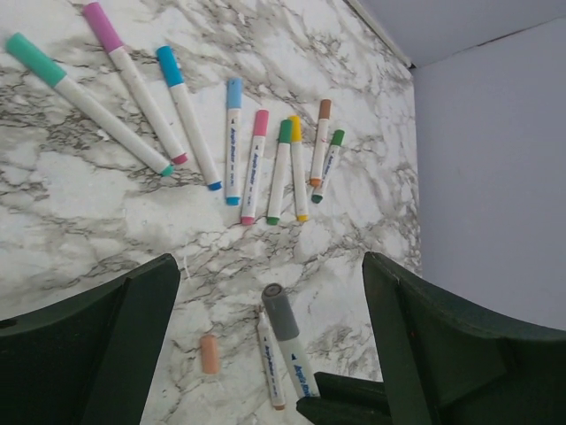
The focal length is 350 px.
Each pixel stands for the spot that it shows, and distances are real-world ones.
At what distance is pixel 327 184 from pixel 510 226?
0.439 m

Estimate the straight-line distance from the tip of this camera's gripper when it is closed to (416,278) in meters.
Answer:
0.062

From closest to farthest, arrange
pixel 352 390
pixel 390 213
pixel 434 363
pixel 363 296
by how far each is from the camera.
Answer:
pixel 434 363 < pixel 352 390 < pixel 363 296 < pixel 390 213

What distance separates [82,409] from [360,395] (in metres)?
0.156

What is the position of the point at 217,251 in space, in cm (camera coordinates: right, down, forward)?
(-6.2, 3.1, 31.5)

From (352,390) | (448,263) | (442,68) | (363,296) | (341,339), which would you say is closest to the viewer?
(352,390)

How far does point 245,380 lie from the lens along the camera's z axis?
33.0 centimetres

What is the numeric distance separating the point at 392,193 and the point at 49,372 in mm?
614

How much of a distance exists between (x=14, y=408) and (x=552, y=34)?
885mm

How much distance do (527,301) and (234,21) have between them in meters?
0.669

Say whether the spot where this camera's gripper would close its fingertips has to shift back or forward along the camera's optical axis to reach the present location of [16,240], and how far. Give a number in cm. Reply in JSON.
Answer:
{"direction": "forward", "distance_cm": 5.1}

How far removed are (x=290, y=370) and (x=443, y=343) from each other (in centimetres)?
13.3

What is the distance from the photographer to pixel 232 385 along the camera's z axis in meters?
0.317

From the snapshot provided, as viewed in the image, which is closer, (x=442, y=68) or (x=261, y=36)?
(x=261, y=36)

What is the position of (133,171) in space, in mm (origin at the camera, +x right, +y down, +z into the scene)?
(-115, -34, 258)

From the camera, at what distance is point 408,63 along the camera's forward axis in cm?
76.1

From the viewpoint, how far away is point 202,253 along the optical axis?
30.1 centimetres

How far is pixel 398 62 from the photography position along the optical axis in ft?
2.308

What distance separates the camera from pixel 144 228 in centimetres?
26.2

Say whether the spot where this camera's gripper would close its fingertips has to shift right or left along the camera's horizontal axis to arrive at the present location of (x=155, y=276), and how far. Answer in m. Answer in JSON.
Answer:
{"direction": "left", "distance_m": 0.039}

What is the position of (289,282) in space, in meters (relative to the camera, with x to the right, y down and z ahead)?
(0.004, 0.073, 0.390)

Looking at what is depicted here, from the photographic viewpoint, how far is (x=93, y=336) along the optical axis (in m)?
0.083

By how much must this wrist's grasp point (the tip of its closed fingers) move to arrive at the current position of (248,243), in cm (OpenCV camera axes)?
(-3.1, 0.8, 19.6)

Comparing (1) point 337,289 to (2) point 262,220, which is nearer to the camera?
(2) point 262,220

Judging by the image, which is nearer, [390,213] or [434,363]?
[434,363]

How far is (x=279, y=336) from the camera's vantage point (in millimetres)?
178

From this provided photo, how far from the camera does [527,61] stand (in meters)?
0.666
